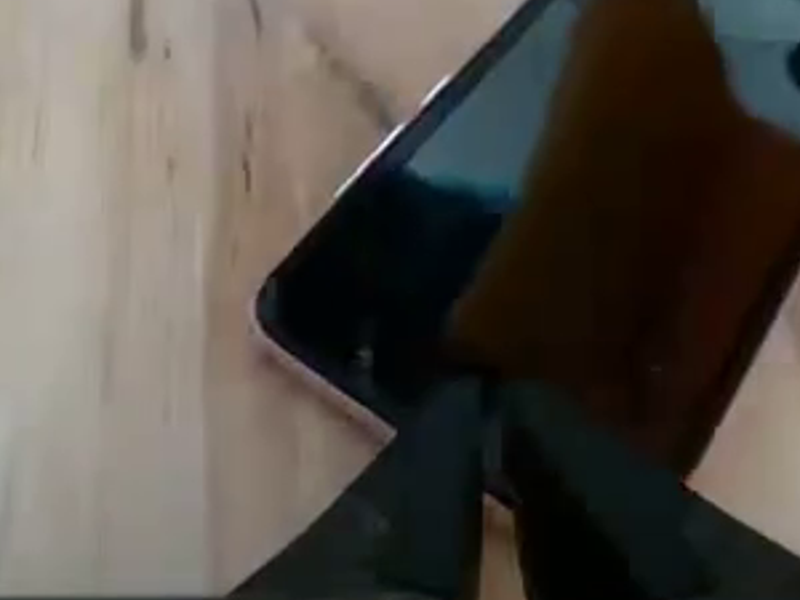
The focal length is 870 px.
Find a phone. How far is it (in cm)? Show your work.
Pixel: (561, 241)
Opposite edges: (430, 94), (789, 284)
Apparent span = √((789 - 430)² + (284 - 94)²) = 406 px
Physical span ≈ 6.9 cm
Depth = focal length · physical span / apparent span = 870 · 6.9 / 406 = 14.8 cm
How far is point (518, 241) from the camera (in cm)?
14.0
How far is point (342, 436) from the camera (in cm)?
13.1
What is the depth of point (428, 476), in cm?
7.7
